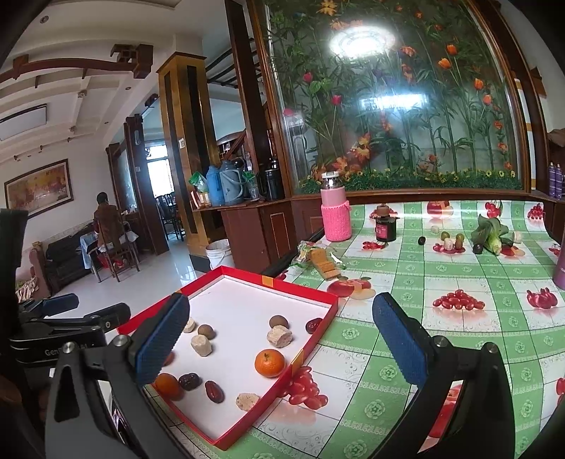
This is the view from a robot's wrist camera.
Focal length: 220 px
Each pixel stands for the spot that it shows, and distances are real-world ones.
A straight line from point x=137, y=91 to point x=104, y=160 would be 217 centimeters long.
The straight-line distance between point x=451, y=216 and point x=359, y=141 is 93 centimeters.
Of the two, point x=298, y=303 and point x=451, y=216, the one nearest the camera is point x=298, y=303.
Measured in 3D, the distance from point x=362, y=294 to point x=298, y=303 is 11 centimeters.
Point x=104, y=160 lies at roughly 347 centimeters from the camera.
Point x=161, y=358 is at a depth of 7 centimeters.
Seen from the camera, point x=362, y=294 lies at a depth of 34 centimeters.
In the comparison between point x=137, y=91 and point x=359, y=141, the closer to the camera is point x=359, y=141.
